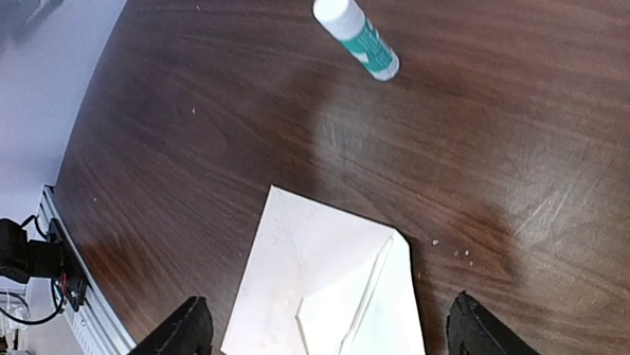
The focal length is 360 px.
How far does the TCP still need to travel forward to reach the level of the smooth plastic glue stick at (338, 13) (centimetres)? 14.1 centimetres more.
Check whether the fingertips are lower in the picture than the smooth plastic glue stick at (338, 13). Yes.
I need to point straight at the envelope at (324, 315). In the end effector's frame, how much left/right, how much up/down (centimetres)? Go 0.1 centimetres to the left and 13.3 centimetres down.
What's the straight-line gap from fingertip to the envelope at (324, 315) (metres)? 0.167 metres away.
